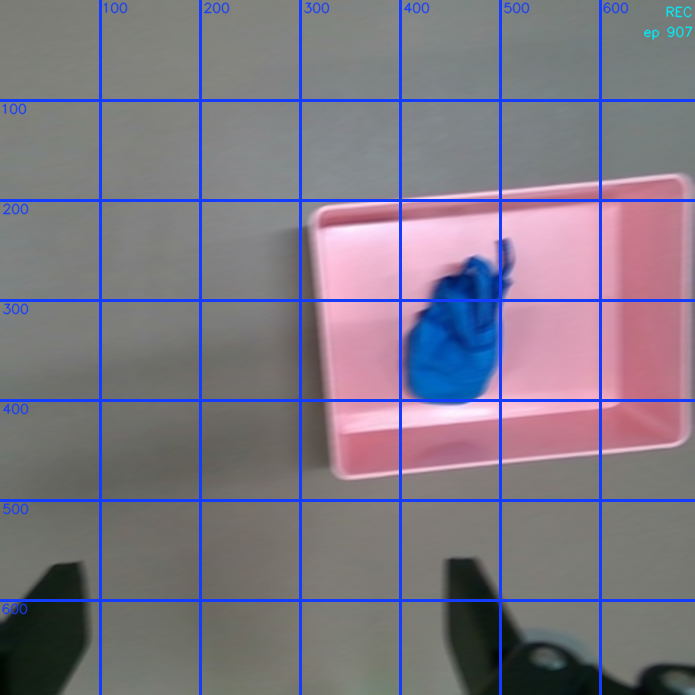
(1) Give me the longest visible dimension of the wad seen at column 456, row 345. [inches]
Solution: 5.6 inches
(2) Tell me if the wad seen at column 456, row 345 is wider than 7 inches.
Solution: nope
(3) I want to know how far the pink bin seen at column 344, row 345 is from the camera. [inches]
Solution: 24.7 inches
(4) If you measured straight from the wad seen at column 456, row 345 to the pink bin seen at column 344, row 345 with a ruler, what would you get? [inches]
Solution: 4.4 inches
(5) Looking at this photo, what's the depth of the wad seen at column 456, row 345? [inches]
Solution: 23.7 inches
